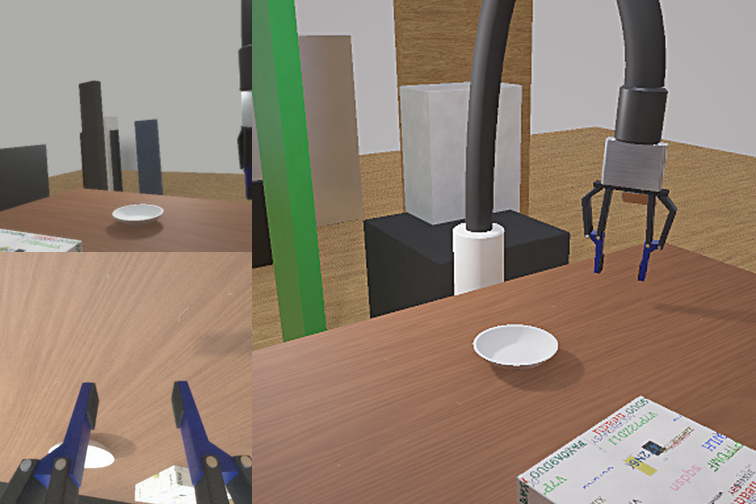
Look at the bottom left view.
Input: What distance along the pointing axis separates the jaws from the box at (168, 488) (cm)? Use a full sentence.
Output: Along the gripper's pointing direction, the box at (168, 488) lies ahead of the fingertips by 1.8 cm.
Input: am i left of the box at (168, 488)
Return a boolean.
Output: true
